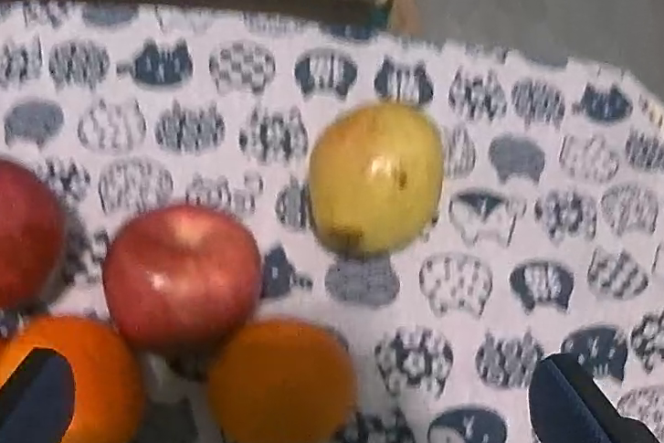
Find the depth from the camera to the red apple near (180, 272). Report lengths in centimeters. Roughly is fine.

23 cm

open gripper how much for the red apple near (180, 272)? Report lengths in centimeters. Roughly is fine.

7 cm

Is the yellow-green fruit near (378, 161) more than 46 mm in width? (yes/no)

yes

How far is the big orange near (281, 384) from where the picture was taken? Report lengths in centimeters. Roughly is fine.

22 cm

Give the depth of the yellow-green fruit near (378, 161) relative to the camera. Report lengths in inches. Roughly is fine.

10 in

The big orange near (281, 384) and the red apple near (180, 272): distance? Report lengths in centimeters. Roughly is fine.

6 cm

